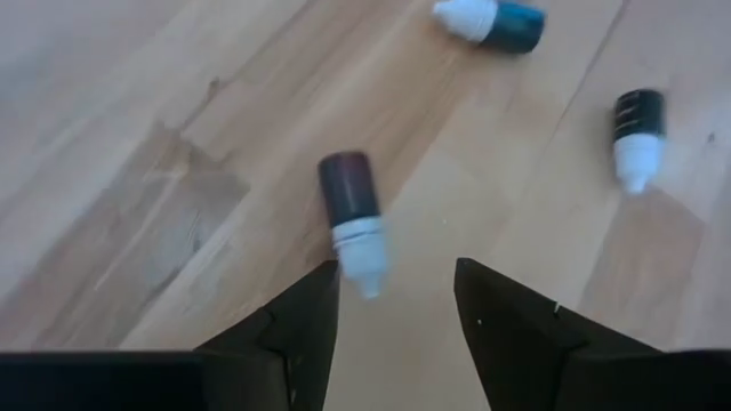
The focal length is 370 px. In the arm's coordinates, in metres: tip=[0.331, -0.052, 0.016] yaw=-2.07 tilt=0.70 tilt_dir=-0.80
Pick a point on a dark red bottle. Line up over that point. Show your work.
Dark red bottle: at (350, 206)
Where the gripper would land: (383, 281)
Gap right in the image ≈ -0.013 m
Gap up in the image ≈ 0.024 m
Image right, in the arm's axes = (cos(yaw), sin(yaw)) = (cos(-2.07), sin(-2.07)) = (-0.479, -0.878)
Image up, in the arm's axes = (-sin(yaw), cos(yaw)) = (0.878, -0.479)
Move = gap right × image right + gap up × image up = -0.013 × (-0.479, -0.878) + 0.024 × (0.878, -0.479) = (0.027, 0.000) m
Goal = tip + move = (0.331, -0.052) + (0.027, 0.000) = (0.358, -0.052) m
Length of the move = √(0.027² + 0.000²) = 0.027 m
Already lined up (within 0.02 m)? 0.027 ≥ 0.02, so no
